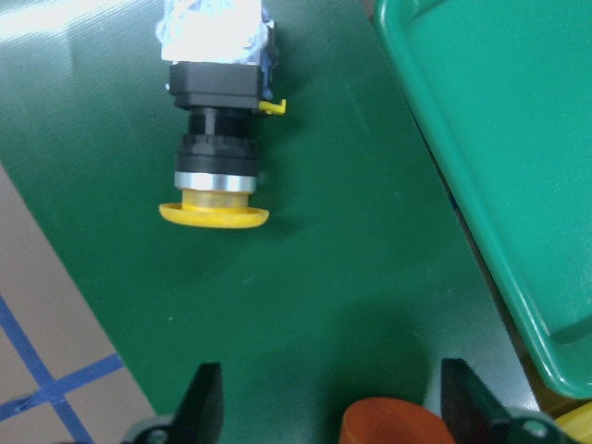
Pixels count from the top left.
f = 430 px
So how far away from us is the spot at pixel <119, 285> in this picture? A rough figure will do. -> Roughly 17 cm
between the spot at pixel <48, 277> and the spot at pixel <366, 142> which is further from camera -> The spot at pixel <48, 277>
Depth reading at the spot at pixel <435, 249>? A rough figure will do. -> Roughly 17 cm
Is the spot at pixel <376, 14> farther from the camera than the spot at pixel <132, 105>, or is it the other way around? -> The spot at pixel <376, 14>
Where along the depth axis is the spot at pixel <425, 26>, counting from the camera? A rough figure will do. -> Roughly 22 cm
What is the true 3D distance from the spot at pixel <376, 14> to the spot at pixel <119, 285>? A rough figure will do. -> Roughly 17 cm
